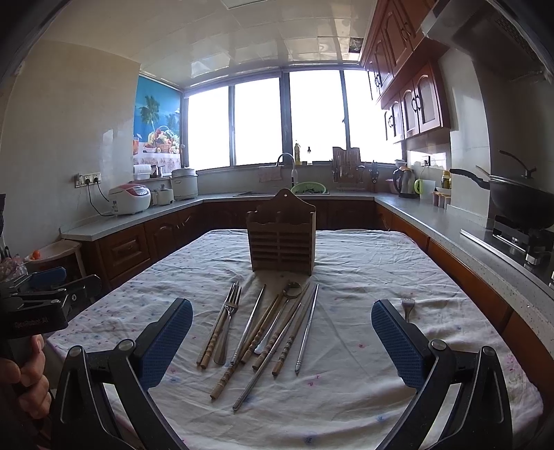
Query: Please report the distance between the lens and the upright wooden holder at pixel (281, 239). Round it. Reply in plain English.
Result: I'd say 0.5 metres.
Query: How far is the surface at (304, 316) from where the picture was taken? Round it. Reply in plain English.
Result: It's roughly 0.3 metres from the lens.
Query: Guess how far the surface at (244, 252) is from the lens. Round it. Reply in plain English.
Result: Depth: 0.6 metres.
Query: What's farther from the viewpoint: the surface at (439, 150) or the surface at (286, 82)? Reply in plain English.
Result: The more distant is the surface at (286, 82).
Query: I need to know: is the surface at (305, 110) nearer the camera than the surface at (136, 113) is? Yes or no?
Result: No.
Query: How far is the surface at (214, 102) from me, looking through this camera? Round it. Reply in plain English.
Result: 2.2 metres.
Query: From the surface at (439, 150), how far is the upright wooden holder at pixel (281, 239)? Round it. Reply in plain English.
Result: About 1.6 metres, straight-line.
